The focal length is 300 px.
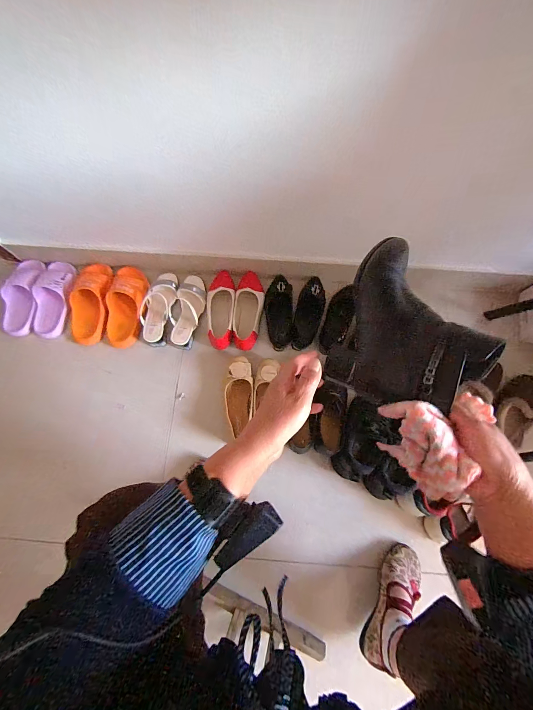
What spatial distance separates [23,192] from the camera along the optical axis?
85.8 cm

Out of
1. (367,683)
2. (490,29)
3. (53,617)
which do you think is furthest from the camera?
(490,29)

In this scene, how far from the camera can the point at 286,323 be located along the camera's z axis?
863 mm

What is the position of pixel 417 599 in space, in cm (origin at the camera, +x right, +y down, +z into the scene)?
(33.3, 54.2, 66.6)

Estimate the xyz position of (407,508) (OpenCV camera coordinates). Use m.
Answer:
(0.339, 0.369, 0.721)

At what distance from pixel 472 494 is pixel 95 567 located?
374mm

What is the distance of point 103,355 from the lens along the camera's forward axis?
86.4 centimetres

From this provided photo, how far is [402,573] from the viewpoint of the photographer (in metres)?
0.68

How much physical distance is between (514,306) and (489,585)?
849 millimetres

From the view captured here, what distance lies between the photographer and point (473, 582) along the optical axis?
28.2 centimetres

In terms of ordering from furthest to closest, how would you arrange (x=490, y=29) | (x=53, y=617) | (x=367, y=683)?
(x=490, y=29), (x=367, y=683), (x=53, y=617)

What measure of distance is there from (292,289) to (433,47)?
0.75m

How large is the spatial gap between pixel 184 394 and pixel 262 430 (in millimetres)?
575

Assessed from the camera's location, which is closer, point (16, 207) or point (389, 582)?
point (389, 582)

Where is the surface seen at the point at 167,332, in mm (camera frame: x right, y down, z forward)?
(-285, -66, 857)

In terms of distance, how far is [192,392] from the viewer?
862 mm

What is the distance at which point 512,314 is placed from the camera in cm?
87.1

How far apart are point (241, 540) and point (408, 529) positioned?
1.982 feet

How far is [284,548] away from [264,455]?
0.58 m

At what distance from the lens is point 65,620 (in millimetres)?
251

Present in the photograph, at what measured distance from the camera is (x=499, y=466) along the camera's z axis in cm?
28.9

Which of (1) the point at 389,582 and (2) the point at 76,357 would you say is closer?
(1) the point at 389,582

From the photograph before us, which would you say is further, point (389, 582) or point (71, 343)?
point (71, 343)
